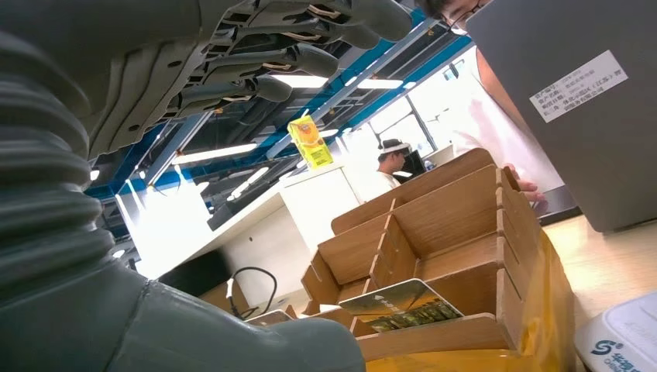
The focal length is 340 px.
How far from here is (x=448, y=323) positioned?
0.162 metres

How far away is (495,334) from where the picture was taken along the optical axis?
150mm

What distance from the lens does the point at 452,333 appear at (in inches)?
6.41
